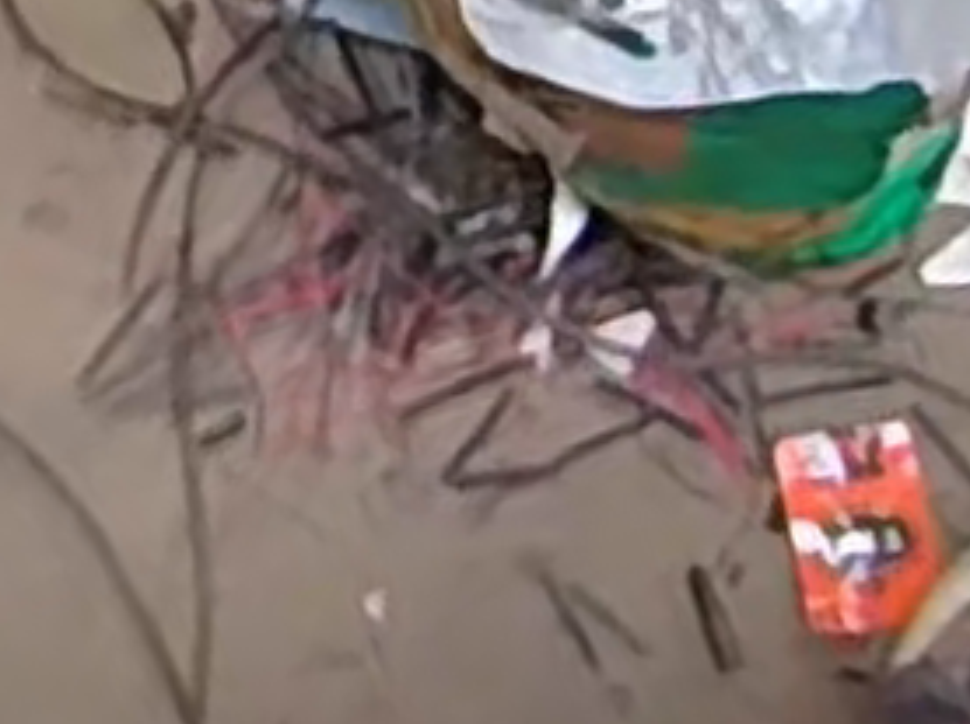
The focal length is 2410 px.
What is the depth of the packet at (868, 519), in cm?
85.9
